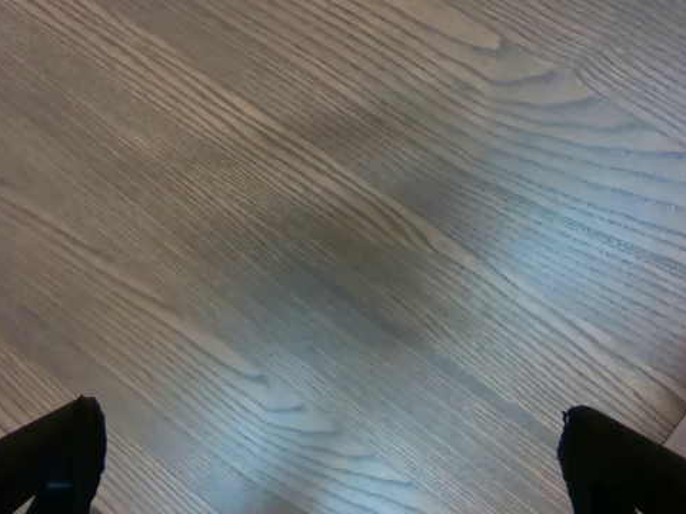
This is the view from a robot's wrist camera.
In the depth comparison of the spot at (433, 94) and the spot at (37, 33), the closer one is the spot at (433, 94).
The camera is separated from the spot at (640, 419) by 301 mm.
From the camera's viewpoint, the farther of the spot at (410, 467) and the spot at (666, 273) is the spot at (410, 467).
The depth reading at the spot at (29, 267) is 383 mm.
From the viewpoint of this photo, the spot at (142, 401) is 374 mm away.
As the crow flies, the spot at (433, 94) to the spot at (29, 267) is 352 mm.
